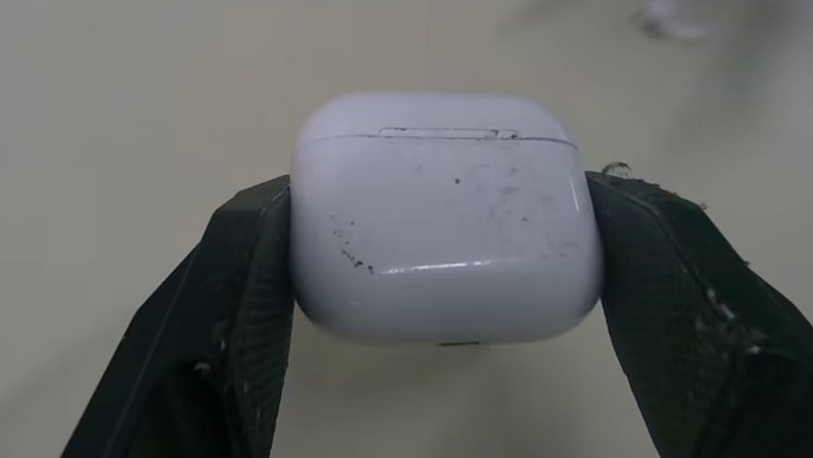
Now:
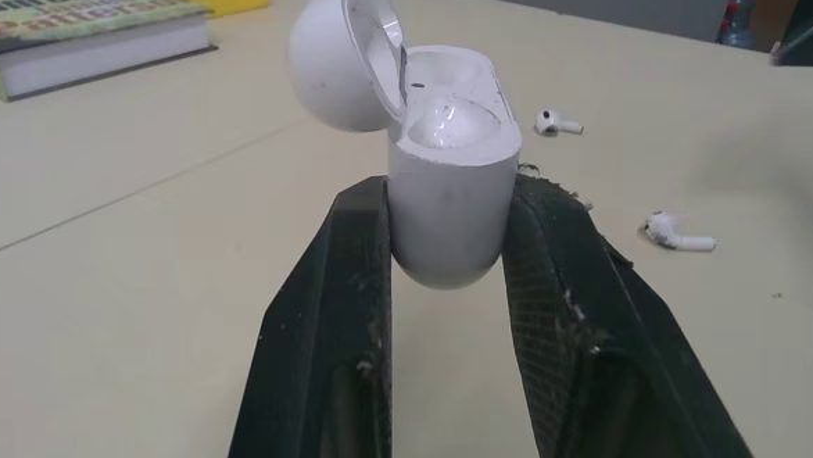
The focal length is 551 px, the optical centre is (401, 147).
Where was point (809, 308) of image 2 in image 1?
[788, 105]
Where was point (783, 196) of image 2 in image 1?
[803, 21]
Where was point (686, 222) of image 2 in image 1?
[700, 19]
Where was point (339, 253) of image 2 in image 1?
on the gripper
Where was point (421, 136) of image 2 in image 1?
moved
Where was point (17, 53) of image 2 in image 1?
out of view
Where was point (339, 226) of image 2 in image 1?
on the gripper
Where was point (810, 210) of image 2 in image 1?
out of view
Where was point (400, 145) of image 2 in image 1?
moved
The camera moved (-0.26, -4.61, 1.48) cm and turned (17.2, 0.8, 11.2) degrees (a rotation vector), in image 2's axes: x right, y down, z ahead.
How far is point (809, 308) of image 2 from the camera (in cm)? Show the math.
Same point in image 1: (788, 105)
Lens distortion: too large to triangulate
Depth ~ 22.2 cm
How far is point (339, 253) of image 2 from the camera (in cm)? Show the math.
Same point in image 1: it moves with the camera, so can't triangulate
Depth ~ 7.2 cm
